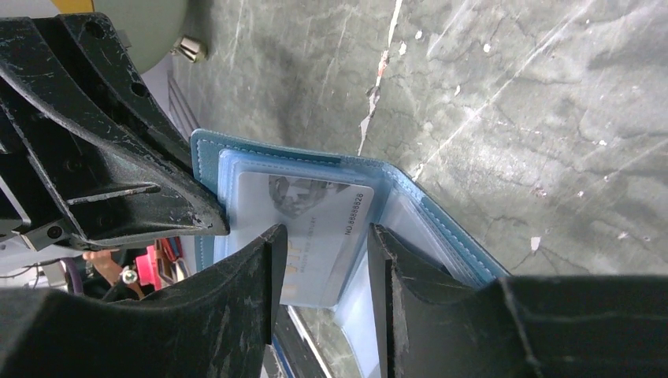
Input: Using the camera axes x right, y down, z forward, what are the x, y, z coordinates of the pale printed credit card in centimetres?
Output: (-0.8, 0.9, 14.2)
